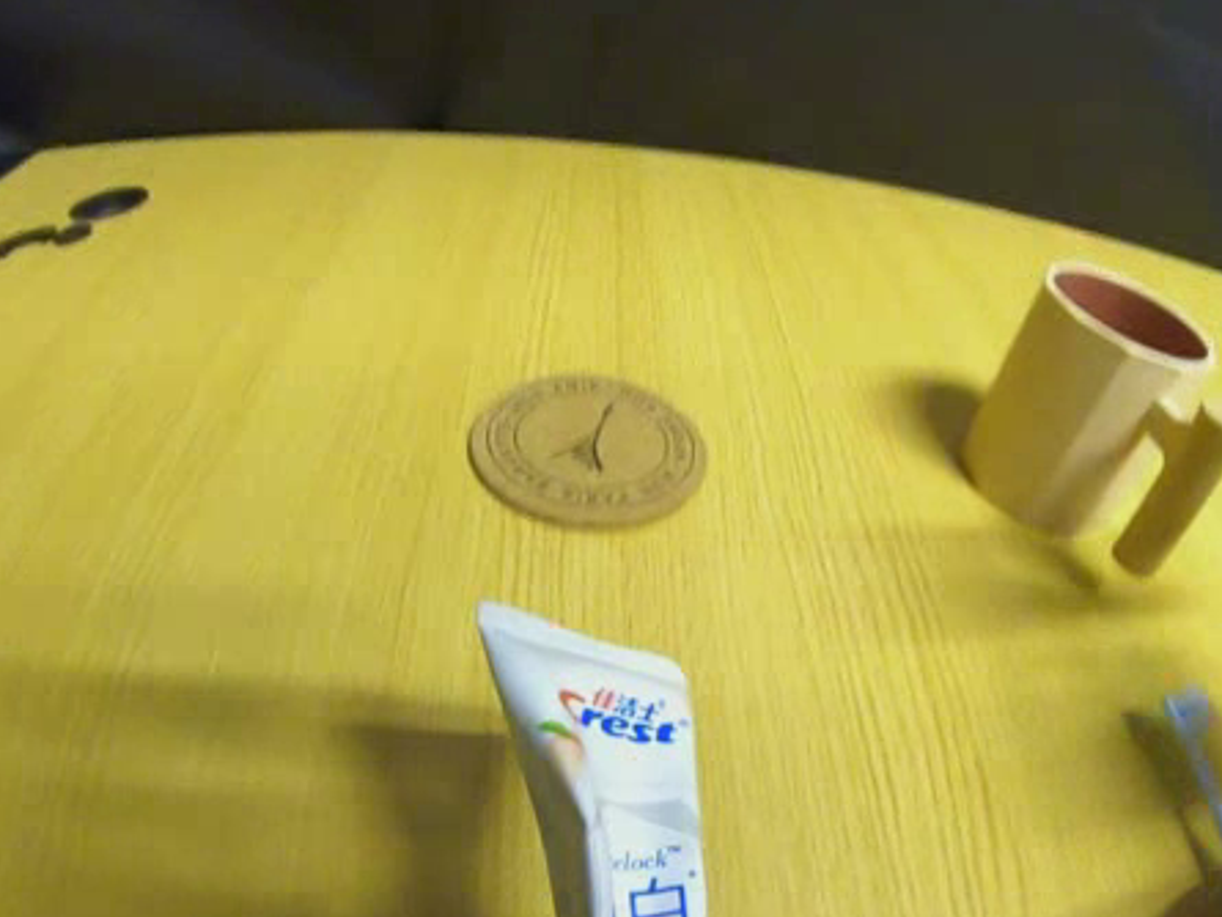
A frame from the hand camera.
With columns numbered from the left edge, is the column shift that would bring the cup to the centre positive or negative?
negative
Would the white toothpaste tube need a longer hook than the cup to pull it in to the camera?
no
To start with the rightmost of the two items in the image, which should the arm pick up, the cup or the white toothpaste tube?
the cup
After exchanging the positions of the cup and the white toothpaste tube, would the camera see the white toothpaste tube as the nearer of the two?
no
